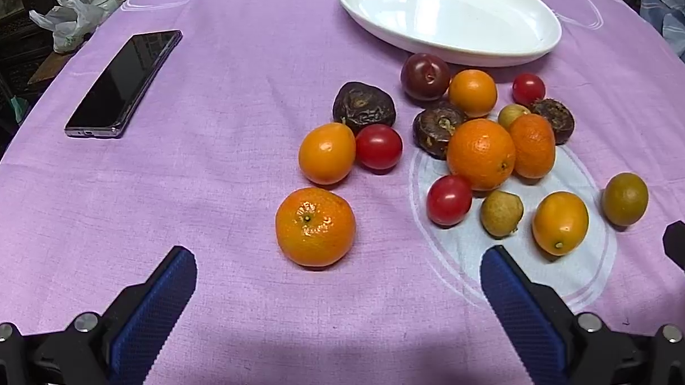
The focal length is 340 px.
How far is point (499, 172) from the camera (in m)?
0.193
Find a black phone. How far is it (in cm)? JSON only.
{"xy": [104, 115], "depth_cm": 26.0}
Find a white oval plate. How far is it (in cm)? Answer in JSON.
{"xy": [468, 16], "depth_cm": 36.3}
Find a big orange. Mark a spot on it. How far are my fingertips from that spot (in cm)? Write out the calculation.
Where the fingertips would meet: pixel (336, 243), depth ≈ 13.1 cm
Big orange: pixel (312, 223), depth ≈ 17.0 cm
Ahead = object depth − fingertip depth = 17.0 − 13.1 = 3.9 cm
Right of the fingertips ≈ -1.2 cm
Down from the fingertips ≈ 0.0 cm
Total distance = √(ahead² + right² + down²) = √(3.9² + (-1.2)² + 0.0²) = 4.1 cm
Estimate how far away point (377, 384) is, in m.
0.141
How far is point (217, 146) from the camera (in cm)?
24.4
